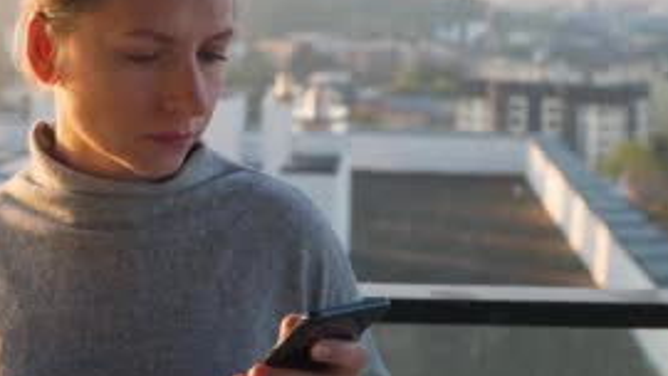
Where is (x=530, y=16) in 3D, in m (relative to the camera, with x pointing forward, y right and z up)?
(21.61, 3.52, 3.10)

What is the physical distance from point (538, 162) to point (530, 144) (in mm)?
925

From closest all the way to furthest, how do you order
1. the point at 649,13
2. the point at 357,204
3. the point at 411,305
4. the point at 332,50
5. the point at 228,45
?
the point at 228,45 < the point at 411,305 < the point at 332,50 < the point at 357,204 < the point at 649,13

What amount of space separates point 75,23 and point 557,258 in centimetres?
1251

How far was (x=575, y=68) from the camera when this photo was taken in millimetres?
22685

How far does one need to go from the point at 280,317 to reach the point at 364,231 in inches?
560

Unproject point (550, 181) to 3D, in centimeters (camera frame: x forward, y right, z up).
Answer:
(1559, 276, 9)

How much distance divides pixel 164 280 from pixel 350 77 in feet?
50.3

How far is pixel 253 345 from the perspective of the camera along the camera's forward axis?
994 mm

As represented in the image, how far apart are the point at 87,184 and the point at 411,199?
16.1 meters

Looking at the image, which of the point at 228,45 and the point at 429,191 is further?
the point at 429,191

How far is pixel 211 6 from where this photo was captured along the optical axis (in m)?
0.94

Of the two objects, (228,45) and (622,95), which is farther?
(622,95)

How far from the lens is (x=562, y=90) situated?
21545mm

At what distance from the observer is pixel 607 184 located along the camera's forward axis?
613 inches

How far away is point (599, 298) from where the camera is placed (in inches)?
57.6

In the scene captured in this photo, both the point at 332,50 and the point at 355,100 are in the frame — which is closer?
the point at 332,50

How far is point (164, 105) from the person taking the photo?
945mm

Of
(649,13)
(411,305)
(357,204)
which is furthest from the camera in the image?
(649,13)

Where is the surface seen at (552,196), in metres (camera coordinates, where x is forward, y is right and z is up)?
(15.15, 2.71, -0.10)

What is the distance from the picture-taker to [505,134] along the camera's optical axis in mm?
18096

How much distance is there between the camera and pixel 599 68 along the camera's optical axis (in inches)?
909

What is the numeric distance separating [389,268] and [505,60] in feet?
26.4
